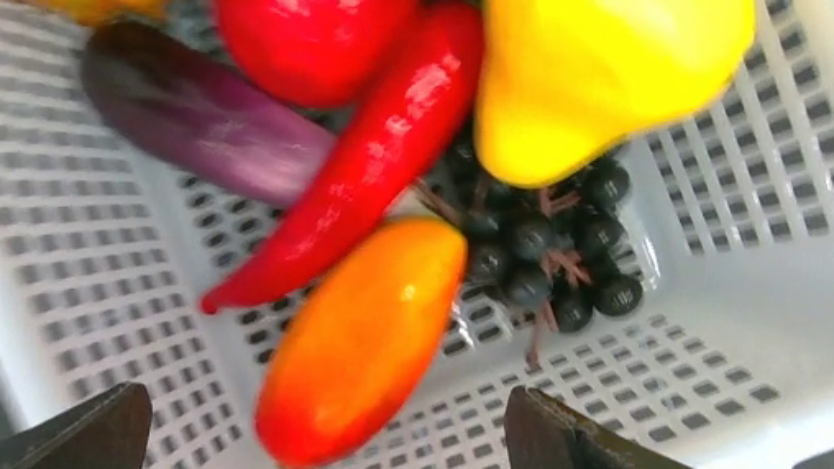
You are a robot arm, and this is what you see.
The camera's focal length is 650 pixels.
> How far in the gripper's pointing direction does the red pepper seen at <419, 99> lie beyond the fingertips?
0.11m.
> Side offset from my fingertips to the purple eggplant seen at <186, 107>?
Left by 0.05m.
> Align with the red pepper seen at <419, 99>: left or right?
Right.
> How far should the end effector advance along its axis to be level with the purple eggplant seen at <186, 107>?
0.14m.
